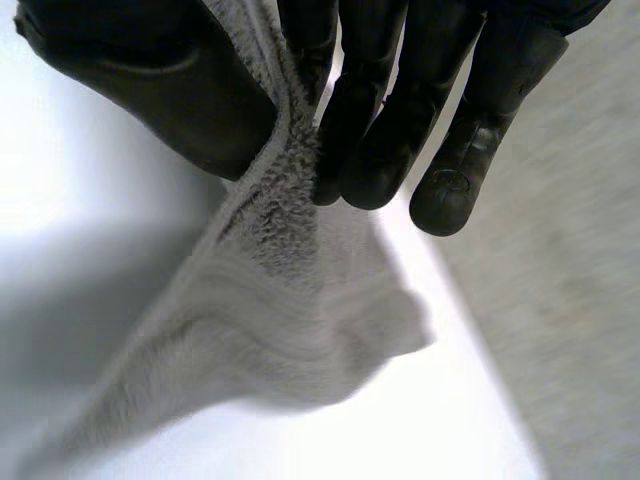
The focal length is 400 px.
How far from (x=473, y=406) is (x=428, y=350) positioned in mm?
101

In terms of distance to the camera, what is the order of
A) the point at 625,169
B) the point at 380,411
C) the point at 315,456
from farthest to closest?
1. the point at 625,169
2. the point at 380,411
3. the point at 315,456

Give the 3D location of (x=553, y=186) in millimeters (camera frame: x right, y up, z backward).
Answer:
(319, 68, -526)

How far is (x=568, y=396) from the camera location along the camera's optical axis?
1.779 ft

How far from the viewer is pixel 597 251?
0.506 meters

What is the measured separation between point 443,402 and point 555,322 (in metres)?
0.231

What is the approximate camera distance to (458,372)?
496 millimetres

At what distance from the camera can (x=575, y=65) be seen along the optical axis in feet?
1.633

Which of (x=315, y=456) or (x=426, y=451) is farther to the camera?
(x=426, y=451)

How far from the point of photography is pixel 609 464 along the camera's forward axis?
0.524 m

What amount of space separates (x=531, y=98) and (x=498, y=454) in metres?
0.460

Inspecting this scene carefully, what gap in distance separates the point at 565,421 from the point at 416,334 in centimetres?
29.5

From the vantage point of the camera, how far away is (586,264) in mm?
515

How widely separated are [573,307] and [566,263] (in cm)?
6.1

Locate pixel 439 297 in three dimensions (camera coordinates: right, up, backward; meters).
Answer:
(0.174, -0.086, -0.556)

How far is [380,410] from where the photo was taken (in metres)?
0.337

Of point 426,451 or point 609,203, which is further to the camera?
point 609,203

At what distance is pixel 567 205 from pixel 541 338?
18.9 centimetres

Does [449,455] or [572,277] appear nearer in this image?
[449,455]

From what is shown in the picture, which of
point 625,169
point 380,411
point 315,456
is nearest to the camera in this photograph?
point 315,456

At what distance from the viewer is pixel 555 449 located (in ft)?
1.829

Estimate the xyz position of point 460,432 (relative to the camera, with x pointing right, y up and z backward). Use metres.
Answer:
(0.157, -0.214, -0.427)

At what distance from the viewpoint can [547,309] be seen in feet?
1.790
